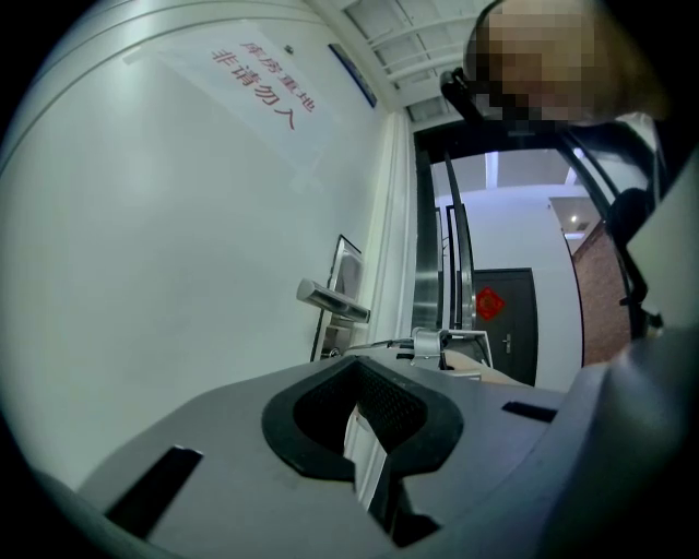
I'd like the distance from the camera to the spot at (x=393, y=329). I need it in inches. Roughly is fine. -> 13 inches
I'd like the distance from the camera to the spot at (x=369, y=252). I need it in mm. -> 331 millimeters
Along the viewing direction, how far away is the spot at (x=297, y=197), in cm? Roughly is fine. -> 20 centimeters
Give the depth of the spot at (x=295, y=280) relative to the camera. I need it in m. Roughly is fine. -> 0.20 meters
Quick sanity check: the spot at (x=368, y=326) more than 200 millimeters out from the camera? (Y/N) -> Y
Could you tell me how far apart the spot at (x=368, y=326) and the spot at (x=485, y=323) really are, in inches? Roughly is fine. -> 111 inches
